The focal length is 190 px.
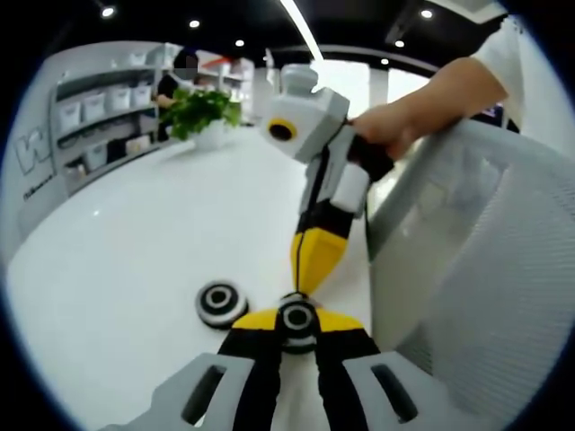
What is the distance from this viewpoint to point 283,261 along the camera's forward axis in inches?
7.69

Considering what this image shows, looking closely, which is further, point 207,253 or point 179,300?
point 207,253

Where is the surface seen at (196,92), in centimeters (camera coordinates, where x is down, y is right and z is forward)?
(-53.1, -40.2, 58.7)

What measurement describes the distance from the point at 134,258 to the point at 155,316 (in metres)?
0.108

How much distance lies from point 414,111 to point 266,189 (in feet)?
0.910

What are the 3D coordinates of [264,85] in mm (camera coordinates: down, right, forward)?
(-3244, -683, 3725)

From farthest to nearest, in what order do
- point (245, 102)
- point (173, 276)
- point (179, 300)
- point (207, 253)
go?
point (245, 102)
point (207, 253)
point (173, 276)
point (179, 300)

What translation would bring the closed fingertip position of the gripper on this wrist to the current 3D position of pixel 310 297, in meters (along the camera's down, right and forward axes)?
(0.009, 0.012, 0.042)

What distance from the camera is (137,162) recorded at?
749 millimetres

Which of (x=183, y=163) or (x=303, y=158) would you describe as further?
(x=183, y=163)

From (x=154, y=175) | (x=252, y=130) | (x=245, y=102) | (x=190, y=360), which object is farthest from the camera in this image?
(x=245, y=102)

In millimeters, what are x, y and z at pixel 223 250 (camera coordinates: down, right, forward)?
(34, -80, 208)

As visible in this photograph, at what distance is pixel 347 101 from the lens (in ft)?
0.461

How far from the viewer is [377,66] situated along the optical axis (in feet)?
10.735

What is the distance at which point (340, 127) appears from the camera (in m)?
0.140

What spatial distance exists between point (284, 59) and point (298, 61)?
15.07 inches

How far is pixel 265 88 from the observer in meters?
3.747

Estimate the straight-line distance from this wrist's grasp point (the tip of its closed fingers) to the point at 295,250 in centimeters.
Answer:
5.0

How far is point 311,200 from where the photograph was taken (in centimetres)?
17.1

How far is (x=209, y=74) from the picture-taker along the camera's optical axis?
2.283 meters

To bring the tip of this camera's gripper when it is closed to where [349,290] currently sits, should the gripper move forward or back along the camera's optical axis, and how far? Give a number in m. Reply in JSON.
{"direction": "forward", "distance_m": 0.047}

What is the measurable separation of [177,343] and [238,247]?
0.128m

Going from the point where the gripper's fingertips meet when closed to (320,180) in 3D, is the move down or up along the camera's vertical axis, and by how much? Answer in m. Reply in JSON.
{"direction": "up", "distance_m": 0.095}

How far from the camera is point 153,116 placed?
176.3 cm

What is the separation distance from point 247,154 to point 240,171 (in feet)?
0.615

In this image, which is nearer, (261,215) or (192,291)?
(192,291)

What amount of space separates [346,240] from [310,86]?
13.0cm
